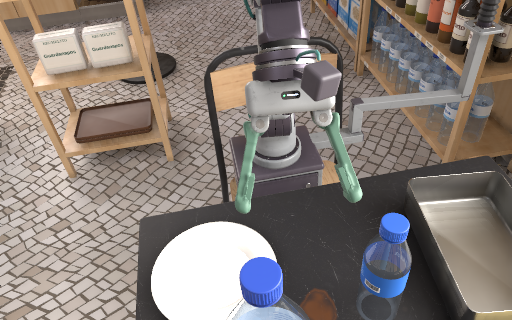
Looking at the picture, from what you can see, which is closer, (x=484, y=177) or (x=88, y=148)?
(x=484, y=177)

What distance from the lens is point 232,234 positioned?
714mm

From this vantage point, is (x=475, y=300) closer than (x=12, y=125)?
Yes

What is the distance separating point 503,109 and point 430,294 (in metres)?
1.52

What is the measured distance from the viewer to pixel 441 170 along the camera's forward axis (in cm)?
81.5

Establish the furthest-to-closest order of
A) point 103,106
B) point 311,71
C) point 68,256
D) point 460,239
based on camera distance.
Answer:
point 103,106 > point 68,256 > point 460,239 > point 311,71

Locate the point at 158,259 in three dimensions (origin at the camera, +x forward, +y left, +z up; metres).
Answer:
(0.683, 0.160, -0.163)

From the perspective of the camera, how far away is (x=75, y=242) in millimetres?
1702

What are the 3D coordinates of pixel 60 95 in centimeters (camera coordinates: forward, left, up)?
(260.3, 122.0, 40.3)

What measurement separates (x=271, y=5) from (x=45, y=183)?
74.88 inches

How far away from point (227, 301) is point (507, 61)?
1.43 m

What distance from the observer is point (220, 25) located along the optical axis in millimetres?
3239

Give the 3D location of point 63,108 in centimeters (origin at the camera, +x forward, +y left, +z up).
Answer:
(248.5, 114.7, 30.7)

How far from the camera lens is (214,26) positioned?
323.3cm

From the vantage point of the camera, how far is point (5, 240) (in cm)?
173.6

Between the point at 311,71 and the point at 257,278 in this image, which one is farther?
the point at 311,71

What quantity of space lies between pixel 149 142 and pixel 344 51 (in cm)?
150.9

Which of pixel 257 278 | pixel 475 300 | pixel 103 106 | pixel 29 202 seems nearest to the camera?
pixel 257 278

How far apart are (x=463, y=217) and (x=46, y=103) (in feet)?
8.16

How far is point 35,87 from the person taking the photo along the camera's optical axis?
1681 millimetres

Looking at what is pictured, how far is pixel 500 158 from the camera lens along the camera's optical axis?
1.90 meters

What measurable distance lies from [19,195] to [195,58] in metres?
1.43

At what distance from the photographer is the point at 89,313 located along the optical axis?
1.46 metres
